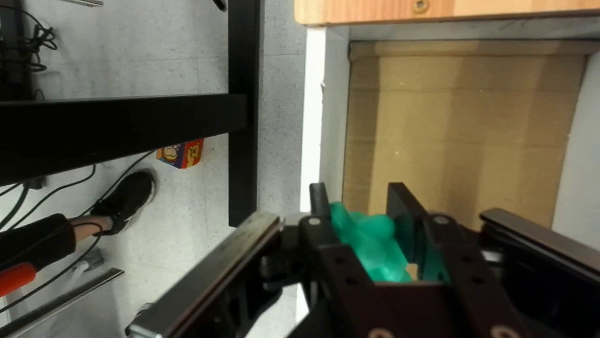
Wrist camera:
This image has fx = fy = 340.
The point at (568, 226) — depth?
Estimated at 24.2 cm.
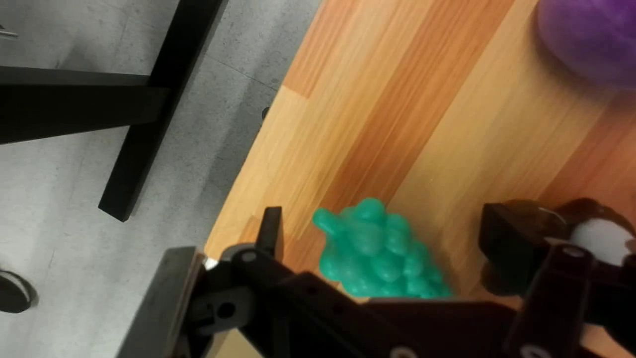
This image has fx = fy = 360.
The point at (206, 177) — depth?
Estimated at 83.2 cm.
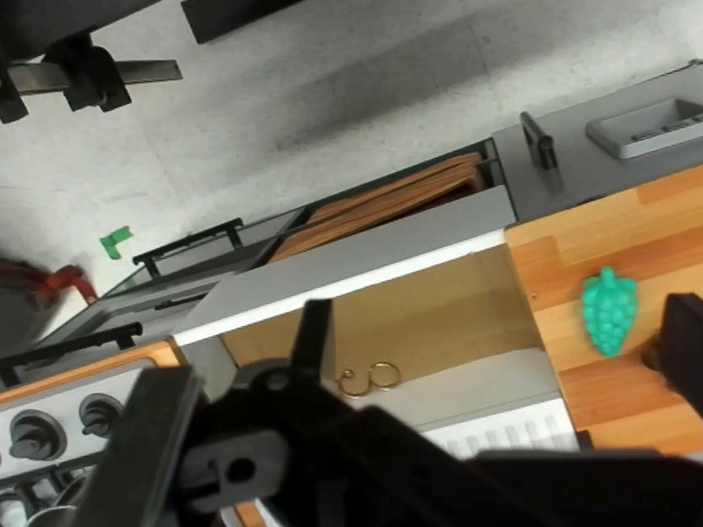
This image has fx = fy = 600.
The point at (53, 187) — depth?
Estimated at 120.1 cm.
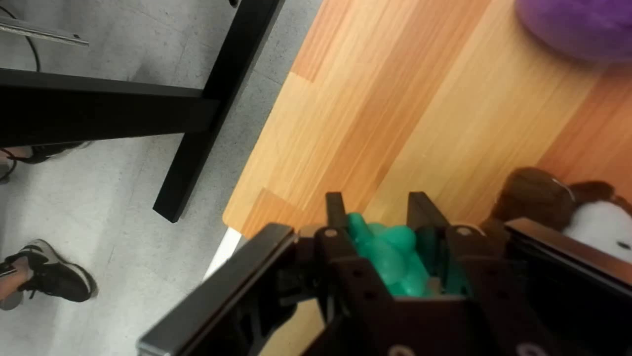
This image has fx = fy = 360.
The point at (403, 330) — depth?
Estimated at 7.5 cm.
